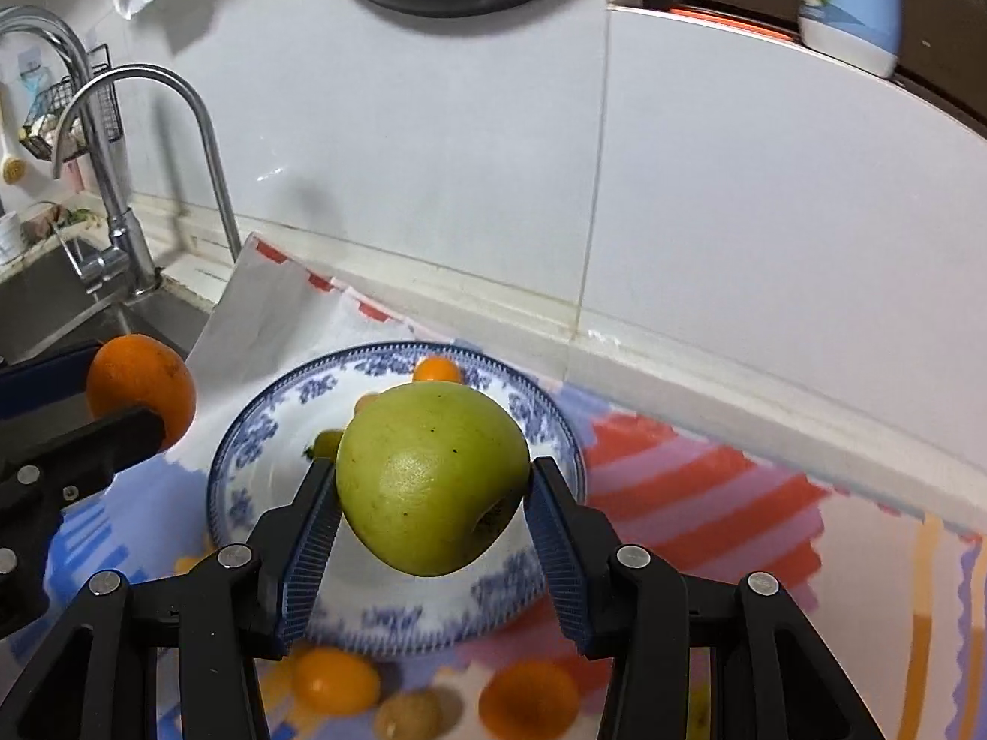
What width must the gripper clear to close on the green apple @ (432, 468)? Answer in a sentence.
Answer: The width across the green apple @ (432, 468) works out to 4.4 cm.
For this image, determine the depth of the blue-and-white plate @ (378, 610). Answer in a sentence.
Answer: The distance from the camera to the blue-and-white plate @ (378, 610) comes out to 19.1 cm.
